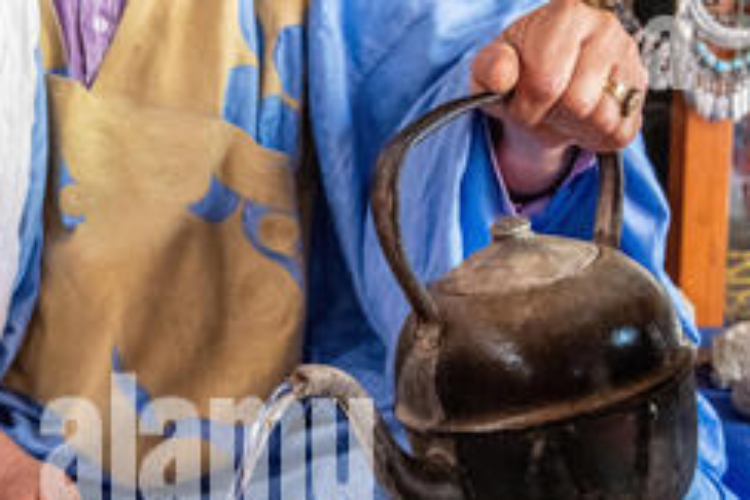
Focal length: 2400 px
Operator: For this image, determine the depth of the teapot lid at <516, 260>. Answer in a sentence.
Robot: The depth is 136 cm.
Operator: The teapot lid at <516, 260>, length end to end? Answer in a sentence.
Robot: I'd put the teapot lid at <516, 260> at 9 cm.
